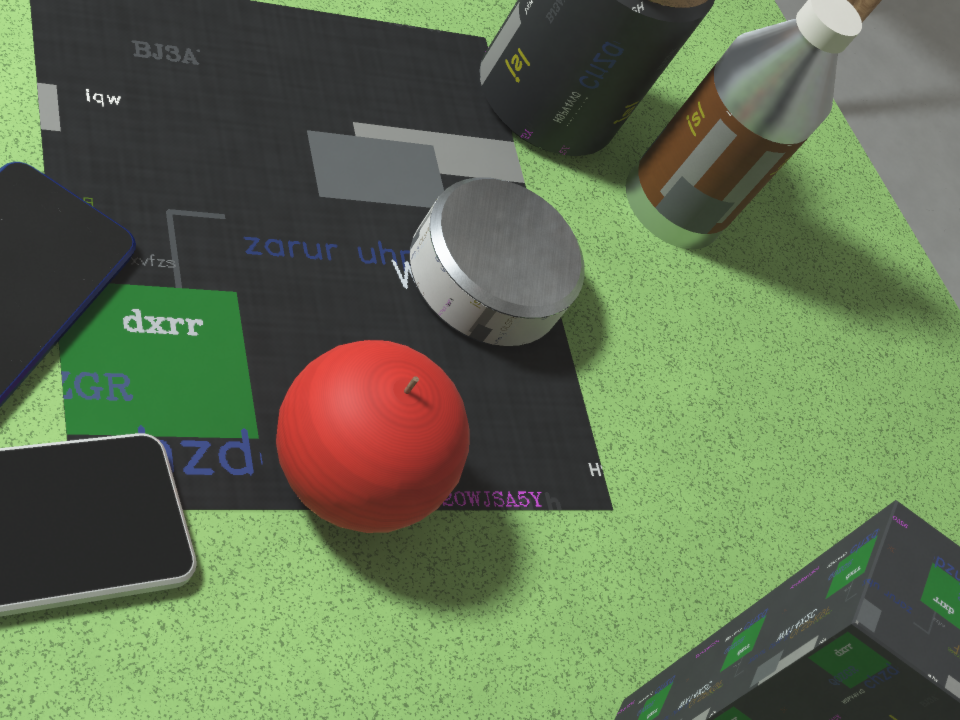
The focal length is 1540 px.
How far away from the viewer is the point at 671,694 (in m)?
0.630

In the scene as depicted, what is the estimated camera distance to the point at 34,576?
59.7cm

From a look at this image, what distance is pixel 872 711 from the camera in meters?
0.526

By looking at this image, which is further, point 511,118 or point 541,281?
point 511,118

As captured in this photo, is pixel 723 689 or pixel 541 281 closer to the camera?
pixel 723 689

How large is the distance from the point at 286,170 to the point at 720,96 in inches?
8.91

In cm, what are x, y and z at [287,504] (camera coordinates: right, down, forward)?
(-8.4, 6.3, 67.1)

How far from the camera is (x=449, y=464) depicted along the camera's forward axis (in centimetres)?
64.0

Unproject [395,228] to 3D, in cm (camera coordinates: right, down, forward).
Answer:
(-4.3, -6.7, 78.4)

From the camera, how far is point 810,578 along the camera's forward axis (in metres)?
0.569

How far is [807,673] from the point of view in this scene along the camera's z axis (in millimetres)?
528

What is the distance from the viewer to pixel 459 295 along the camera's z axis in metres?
0.743

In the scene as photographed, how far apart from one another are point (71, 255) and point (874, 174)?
53.0cm

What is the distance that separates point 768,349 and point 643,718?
27.7 centimetres

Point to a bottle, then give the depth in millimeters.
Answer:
(741, 125), 793 millimeters

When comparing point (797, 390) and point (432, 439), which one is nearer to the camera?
point (432, 439)

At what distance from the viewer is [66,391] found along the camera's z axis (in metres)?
0.655

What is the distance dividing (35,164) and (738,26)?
49.2 centimetres
